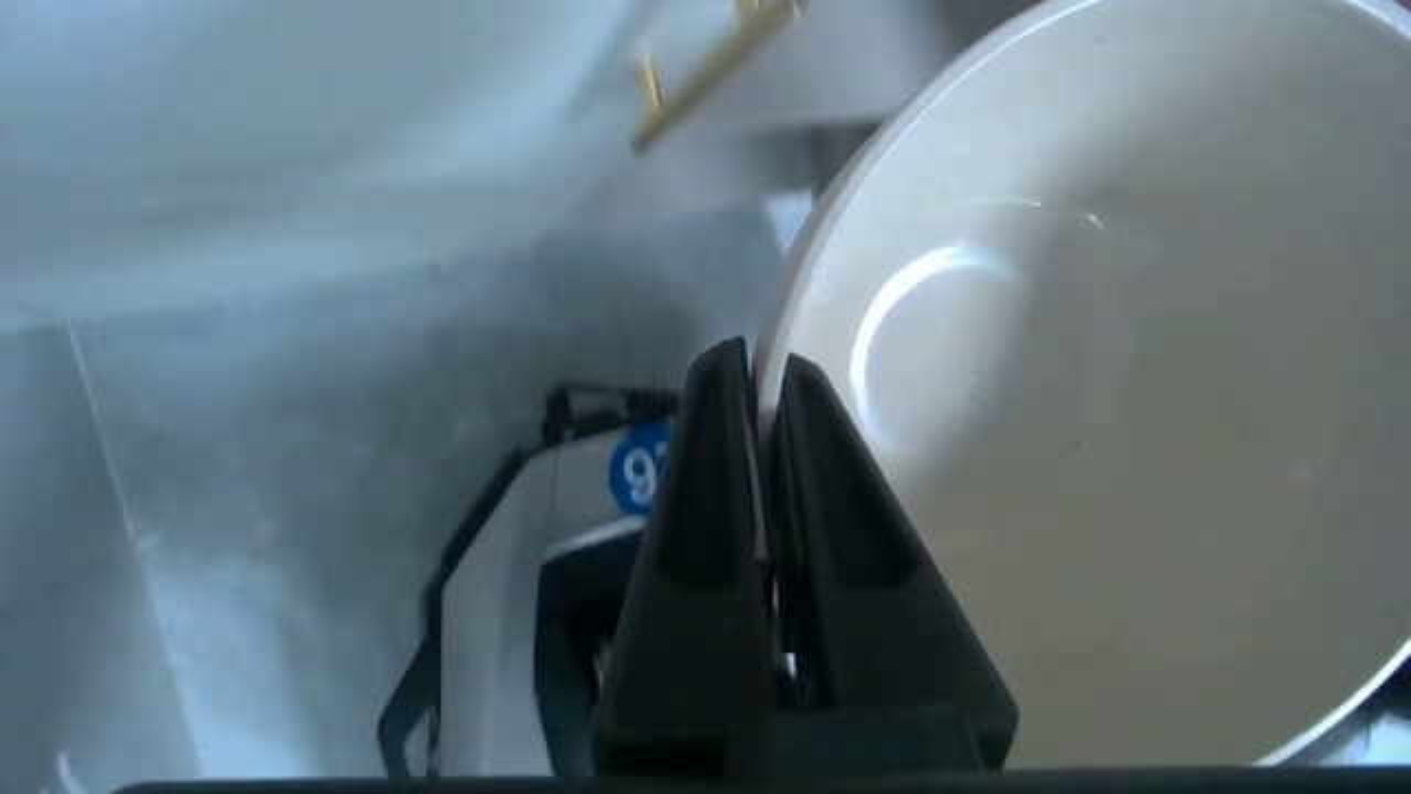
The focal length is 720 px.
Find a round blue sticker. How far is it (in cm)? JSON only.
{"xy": [640, 455], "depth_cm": 65.4}
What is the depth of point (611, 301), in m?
0.90
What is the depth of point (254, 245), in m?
0.52
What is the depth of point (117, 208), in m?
0.35
